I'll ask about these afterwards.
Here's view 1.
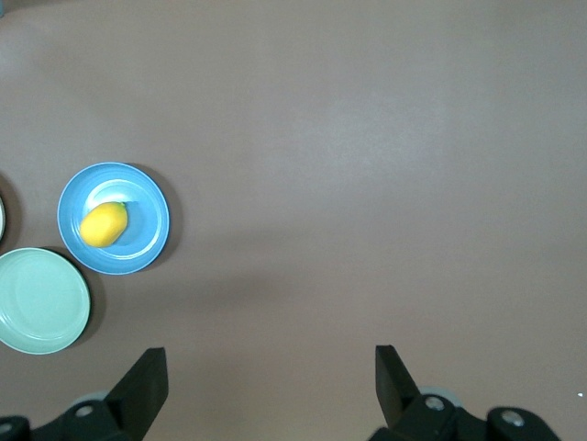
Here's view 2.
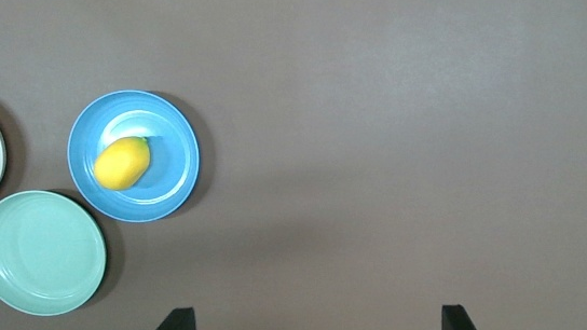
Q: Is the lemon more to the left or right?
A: left
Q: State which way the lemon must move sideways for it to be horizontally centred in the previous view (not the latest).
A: right
